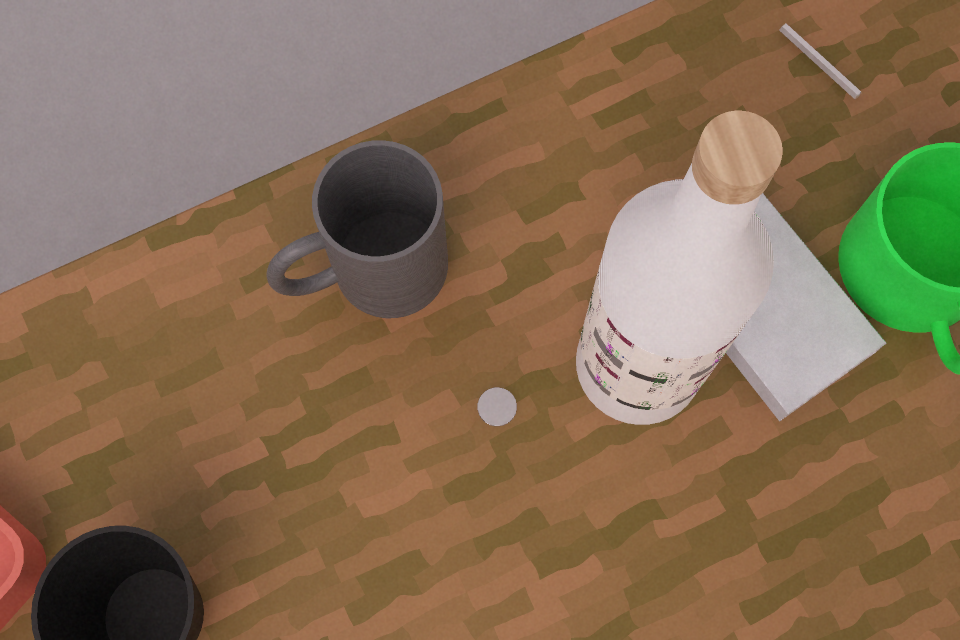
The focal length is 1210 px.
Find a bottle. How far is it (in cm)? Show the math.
Pixel: (680, 276)
Endpoints: (616, 217), (752, 314)
Apparent size = √((752 − 616)² + (314 − 217)²) = 167 px
Actual size ≈ 7.4 cm
Distance = focal length × actual size ÷ apparent size = 1210 × 7.4 ÷ 167 = 53.6 cm
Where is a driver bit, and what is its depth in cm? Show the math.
Pixel: (820, 61)
Endpoints: (782, 26), (858, 95)
Apparent size = √((858 − 782)² + (95 − 26)²) = 103 px
Actual size ≈ 6.7 cm
Distance = focal length × actual size ÷ apparent size = 1210 × 6.7 ÷ 103 = 78.7 cm
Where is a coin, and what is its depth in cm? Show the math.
Pixel: (497, 406)
Endpoints: (483, 393), (511, 420)
Apparent size = √((511 − 483)² + (420 − 393)²) = 39 px
Actual size ≈ 2.3 cm
Distance = focal length × actual size ÷ apparent size = 1210 × 2.3 ÷ 39 = 71.4 cm
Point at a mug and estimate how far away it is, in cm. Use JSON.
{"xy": [374, 220], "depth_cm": 74.9}
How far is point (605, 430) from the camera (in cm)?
71.4
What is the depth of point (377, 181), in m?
0.703
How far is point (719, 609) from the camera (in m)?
0.684
